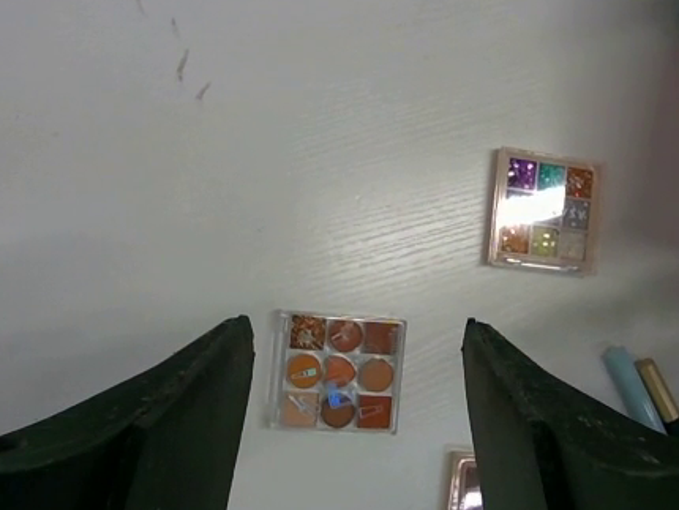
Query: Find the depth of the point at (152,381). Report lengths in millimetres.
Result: 105
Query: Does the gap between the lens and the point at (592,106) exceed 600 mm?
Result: No.
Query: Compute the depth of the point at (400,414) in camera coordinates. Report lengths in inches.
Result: 13.9
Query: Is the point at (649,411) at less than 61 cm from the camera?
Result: Yes.
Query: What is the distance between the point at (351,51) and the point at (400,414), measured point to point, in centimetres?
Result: 21.0
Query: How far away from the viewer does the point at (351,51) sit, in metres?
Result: 0.353
